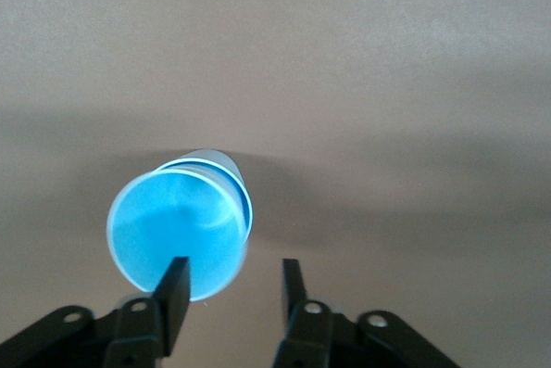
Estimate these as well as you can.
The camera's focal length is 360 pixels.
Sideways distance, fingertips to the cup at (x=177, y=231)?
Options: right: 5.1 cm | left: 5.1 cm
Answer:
left: 5.1 cm
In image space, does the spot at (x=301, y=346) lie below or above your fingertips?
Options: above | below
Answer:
below
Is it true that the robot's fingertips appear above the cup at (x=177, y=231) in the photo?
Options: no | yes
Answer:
no
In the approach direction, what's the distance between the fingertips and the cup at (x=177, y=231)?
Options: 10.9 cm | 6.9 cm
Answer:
10.9 cm
